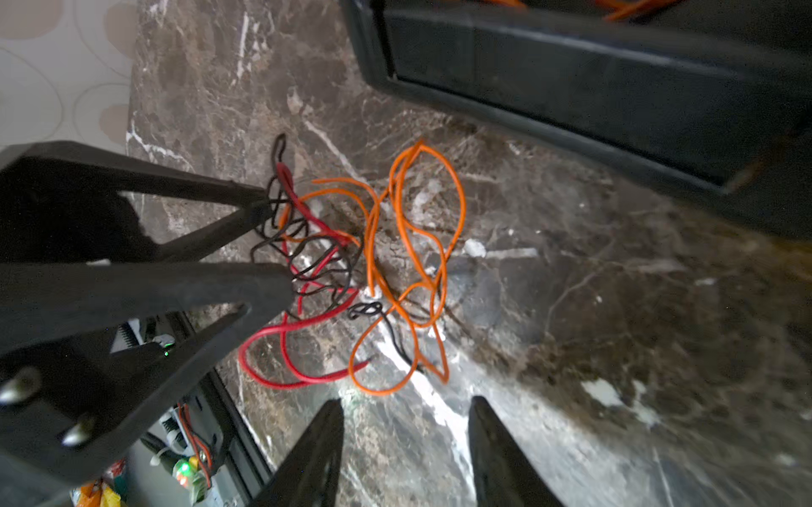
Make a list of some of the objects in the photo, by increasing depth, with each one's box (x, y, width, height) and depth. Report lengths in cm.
black plastic bin: [341, 0, 471, 238]; 5.0 cm
orange wire: [300, 141, 167, 255]; 12.8 cm
black wire: [348, 301, 75, 72]; 14.9 cm
black wire: [250, 134, 113, 178]; 16.3 cm

